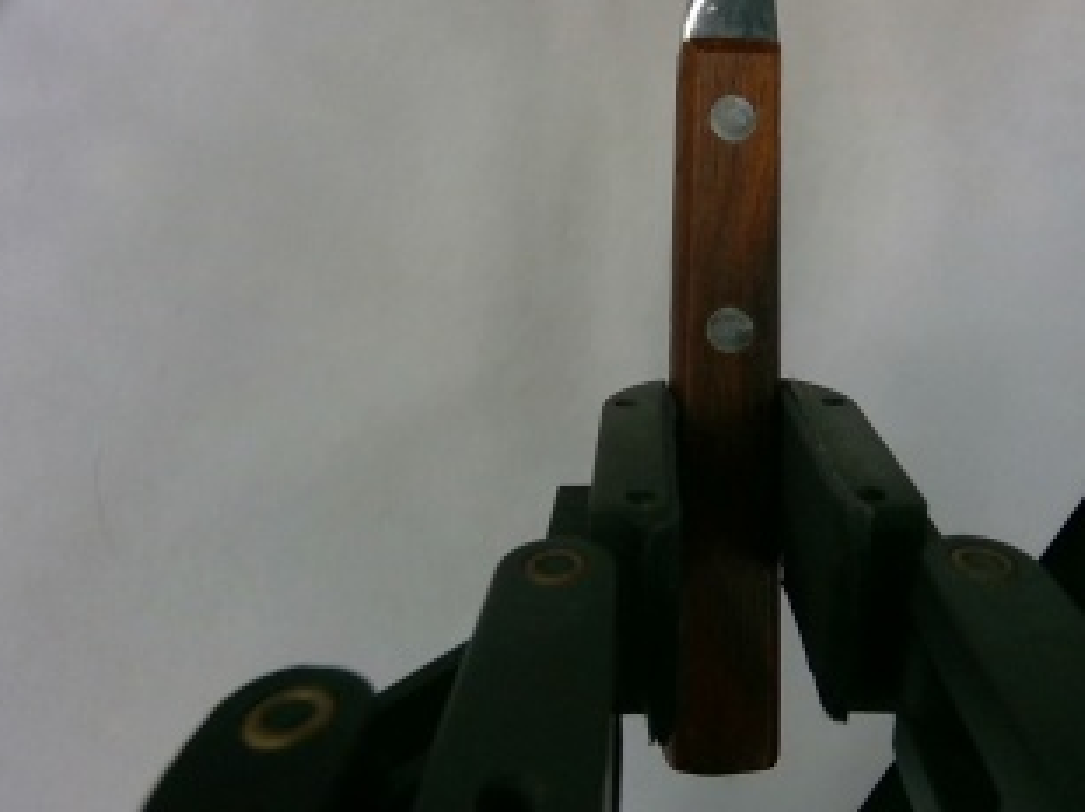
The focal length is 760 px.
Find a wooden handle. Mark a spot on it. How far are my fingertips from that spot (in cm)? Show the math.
Where the fingertips would meet: at (725, 443), depth: about 11.4 cm
Wooden handle: at (726, 201), depth: about 8.2 cm
Ahead = object depth - fingertip depth = 8.2 - 11.4 = -3.2 cm
Right of the fingertips: about -0.2 cm
Down from the fingertips: about -2.8 cm
Total distance = sqrt(ahead^2 + right^2 + down^2) = sqrt((-3.2)^2 + (-0.2)^2 + (-2.8)^2) = 4.3 cm
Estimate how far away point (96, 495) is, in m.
0.14
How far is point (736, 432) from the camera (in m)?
0.09
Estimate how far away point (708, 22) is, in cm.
8.2
